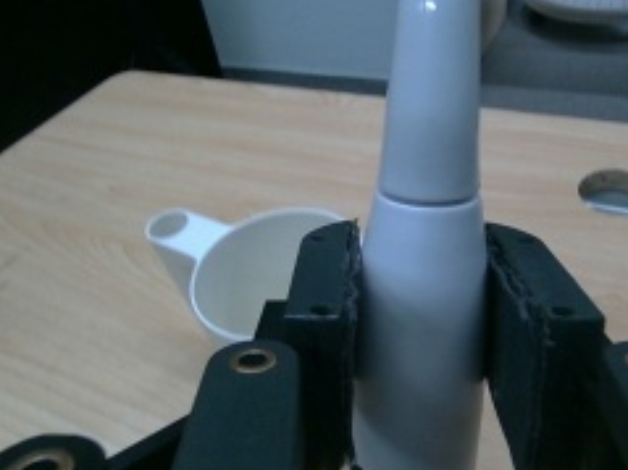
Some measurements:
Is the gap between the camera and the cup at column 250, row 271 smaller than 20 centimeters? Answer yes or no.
no
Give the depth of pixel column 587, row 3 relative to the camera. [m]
1.619 meters
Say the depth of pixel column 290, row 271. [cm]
28.2 centimeters
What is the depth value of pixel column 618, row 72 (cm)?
151.4 centimeters
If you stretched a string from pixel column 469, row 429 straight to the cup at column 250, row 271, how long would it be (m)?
0.186 meters
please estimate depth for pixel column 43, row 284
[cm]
42.1 centimeters
